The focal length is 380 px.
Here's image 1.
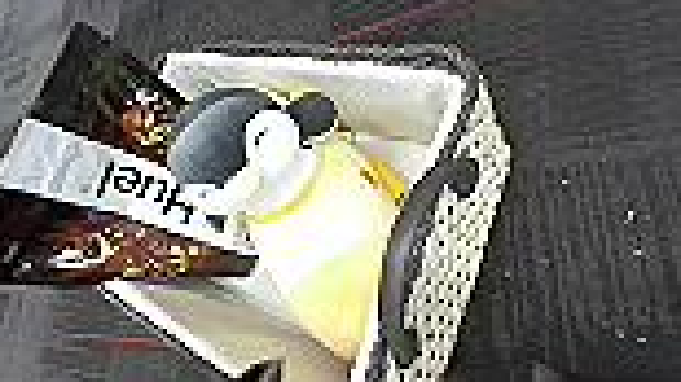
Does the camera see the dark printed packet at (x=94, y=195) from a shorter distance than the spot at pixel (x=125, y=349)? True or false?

True.

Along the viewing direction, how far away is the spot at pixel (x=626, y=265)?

0.326 m.

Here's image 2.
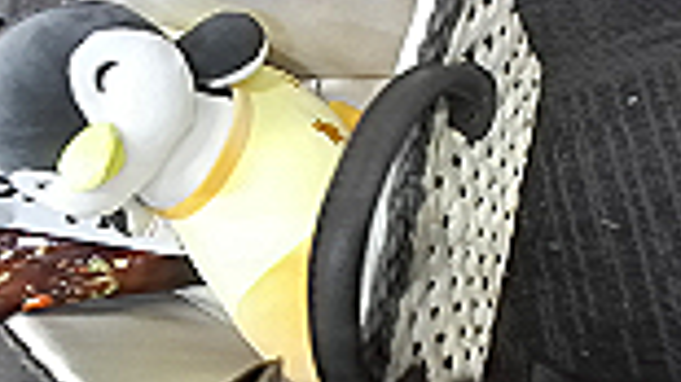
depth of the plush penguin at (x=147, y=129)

0.168 m.

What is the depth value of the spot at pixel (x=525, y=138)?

0.249 m.

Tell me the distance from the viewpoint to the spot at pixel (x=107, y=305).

0.346 m.

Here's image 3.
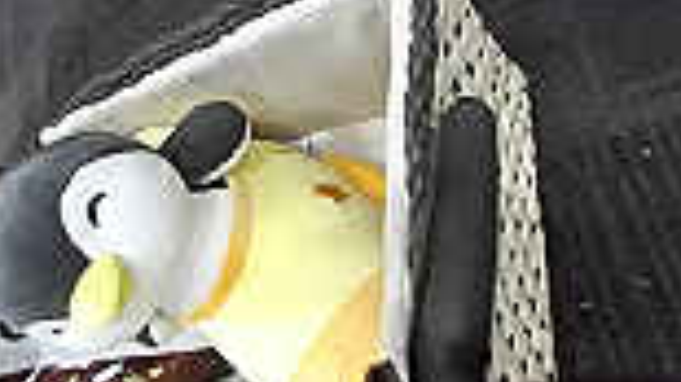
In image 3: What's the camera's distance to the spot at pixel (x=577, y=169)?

0.260 m.

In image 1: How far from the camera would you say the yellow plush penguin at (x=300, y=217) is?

0.331 m.

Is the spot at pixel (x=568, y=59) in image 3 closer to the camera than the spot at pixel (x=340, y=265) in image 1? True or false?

True.

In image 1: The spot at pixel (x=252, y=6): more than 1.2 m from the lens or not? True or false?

False.

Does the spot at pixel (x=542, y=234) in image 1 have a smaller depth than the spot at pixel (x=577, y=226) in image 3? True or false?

False.

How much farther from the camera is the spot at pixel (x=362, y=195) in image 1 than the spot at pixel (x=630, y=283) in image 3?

0.096 m.

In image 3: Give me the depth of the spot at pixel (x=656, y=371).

0.222 m.

